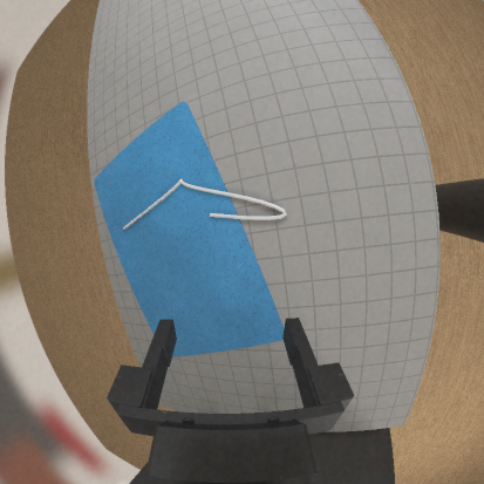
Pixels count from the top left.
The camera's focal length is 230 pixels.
Q: The spot at pixel (140, 229): lateral and vertical shift needed to align the TCP?
(A) left by 5.4 in / up by 0.5 in
(B) right by 5.4 in / up by 0.5 in
A: (A) left by 5.4 in / up by 0.5 in
Q: Which way should you move, and how far in each direction, so you point directly at the spot at pixel (163, 131)?
(A) left by 3.7 in / up by 6.2 in
(B) left by 3.7 in / down by 6.2 in
(C) right by 3.7 in / up by 6.2 in
(D) right by 3.7 in / down by 6.2 in
A: (A) left by 3.7 in / up by 6.2 in
Q: Gripper-to-spot at pixel (134, 215) alignment offset, please.
(A) right by 5.9 in / up by 1.4 in
(B) left by 5.9 in / down by 1.4 in
(C) left by 5.9 in / up by 1.4 in
(D) right by 5.9 in / down by 1.4 in
A: (C) left by 5.9 in / up by 1.4 in
Q: In the direction the gripper is pointing, how far off is the spot at pixel (163, 131)?
(A) 8.5 in
(B) 12.0 in
A: (A) 8.5 in
